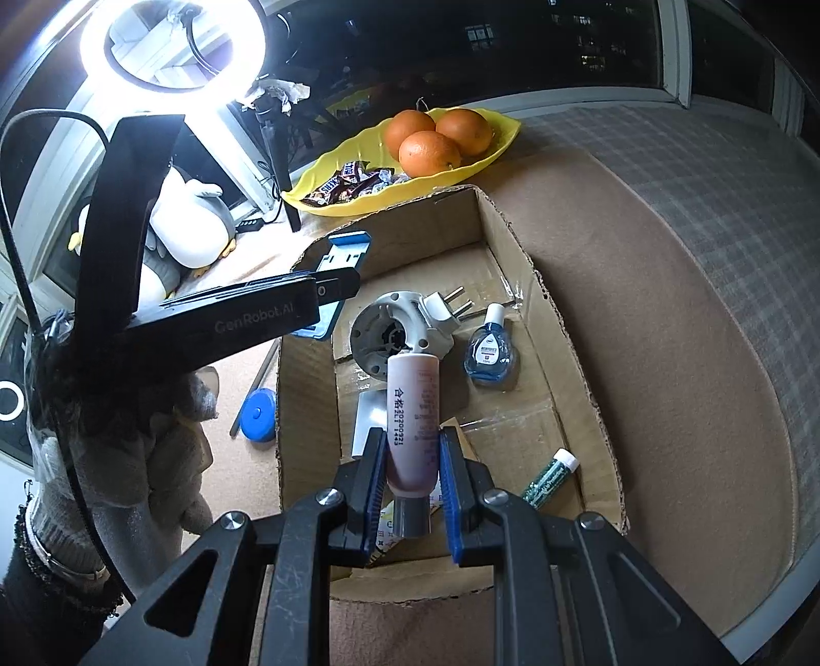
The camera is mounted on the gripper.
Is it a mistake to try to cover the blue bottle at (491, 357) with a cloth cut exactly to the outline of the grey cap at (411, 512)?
yes

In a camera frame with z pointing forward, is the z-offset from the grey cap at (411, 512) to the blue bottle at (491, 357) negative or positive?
positive

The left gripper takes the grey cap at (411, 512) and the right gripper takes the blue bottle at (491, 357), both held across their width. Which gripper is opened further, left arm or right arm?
right arm

